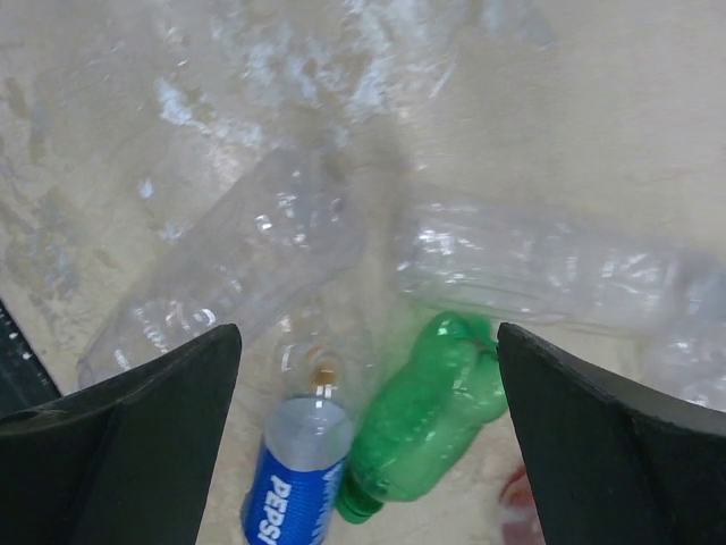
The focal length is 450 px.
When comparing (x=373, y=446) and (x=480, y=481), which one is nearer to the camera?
(x=373, y=446)

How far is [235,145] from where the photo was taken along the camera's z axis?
23.6 cm

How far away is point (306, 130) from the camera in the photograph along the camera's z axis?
236 mm

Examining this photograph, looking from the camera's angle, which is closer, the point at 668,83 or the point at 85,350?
the point at 668,83

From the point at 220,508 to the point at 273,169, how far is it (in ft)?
0.796

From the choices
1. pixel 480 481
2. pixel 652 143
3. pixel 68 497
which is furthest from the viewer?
pixel 480 481

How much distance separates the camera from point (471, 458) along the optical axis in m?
0.316

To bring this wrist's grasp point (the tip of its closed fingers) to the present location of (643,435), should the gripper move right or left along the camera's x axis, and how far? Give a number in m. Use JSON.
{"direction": "right", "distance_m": 0.044}

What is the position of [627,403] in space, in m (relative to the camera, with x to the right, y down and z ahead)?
(0.046, 0.022, 0.079)

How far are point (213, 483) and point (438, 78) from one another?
29.7 cm

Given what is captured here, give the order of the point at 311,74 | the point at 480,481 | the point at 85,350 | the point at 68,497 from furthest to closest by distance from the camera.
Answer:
the point at 480,481 > the point at 85,350 > the point at 311,74 > the point at 68,497

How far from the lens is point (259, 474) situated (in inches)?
9.91

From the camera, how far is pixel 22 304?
0.259 m

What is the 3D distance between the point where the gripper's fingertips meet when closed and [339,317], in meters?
0.125

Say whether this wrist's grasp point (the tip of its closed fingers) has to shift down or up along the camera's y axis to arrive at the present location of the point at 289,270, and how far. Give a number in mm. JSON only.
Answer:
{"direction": "up", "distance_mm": 23}

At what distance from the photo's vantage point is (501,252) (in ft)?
0.856

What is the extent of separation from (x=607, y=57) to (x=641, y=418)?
228 millimetres

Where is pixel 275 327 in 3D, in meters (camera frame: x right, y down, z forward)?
(-0.059, 0.029, 0.273)

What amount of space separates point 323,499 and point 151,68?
9.69 inches

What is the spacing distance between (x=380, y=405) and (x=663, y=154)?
0.712ft

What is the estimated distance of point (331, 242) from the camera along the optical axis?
0.257 meters

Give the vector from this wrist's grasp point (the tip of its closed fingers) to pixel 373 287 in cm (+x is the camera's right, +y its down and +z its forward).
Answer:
(0.2, -1.3, 11.9)

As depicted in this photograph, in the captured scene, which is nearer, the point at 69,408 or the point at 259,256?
the point at 69,408

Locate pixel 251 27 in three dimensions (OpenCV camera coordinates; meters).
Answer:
(-0.060, -0.124, 0.218)

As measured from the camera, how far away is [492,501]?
0.331 meters

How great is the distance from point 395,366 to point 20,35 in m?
0.261

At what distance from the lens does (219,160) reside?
0.781 feet
